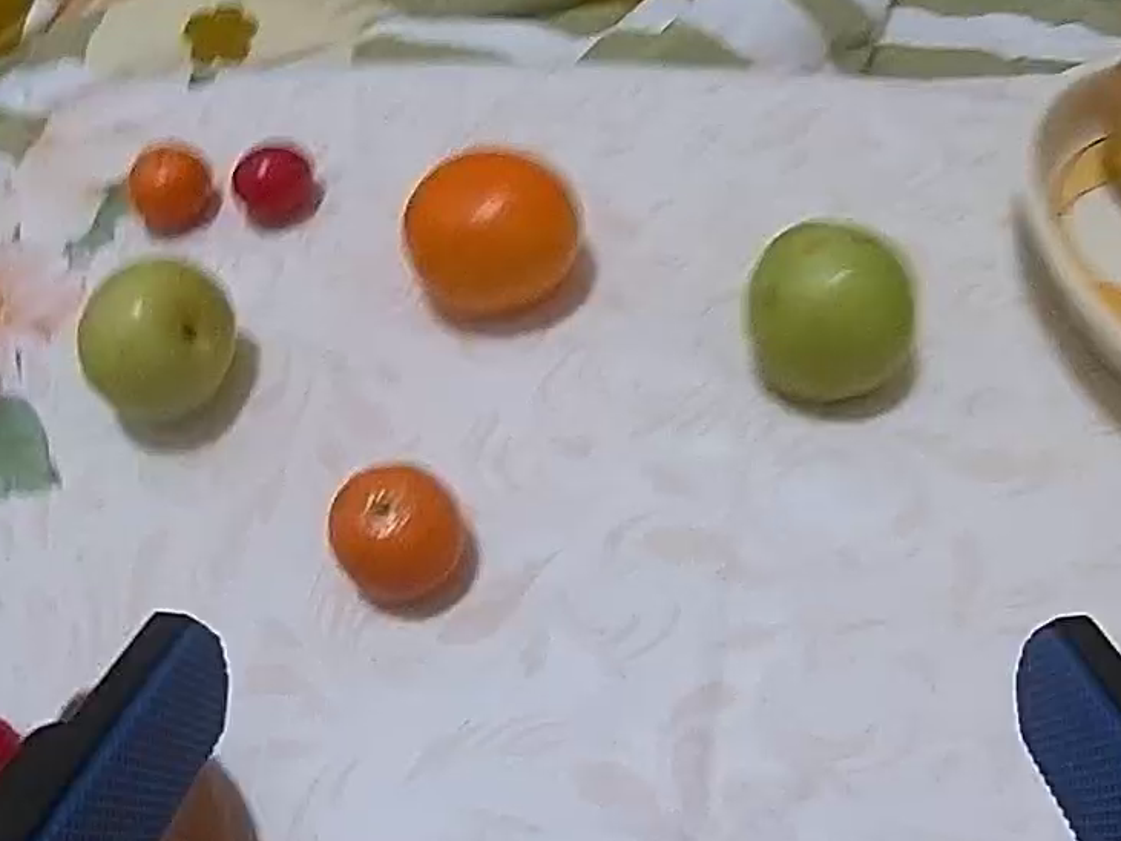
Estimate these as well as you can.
<question>teleop here, will the apple located at 830,292 fit between the pads at 0.8 inches open? Return a boolean.</question>
<answer>false</answer>
<question>What width must the gripper clear to close on the orange located at 489,230, in inches?</question>
<answer>approx. 2.2 inches</answer>
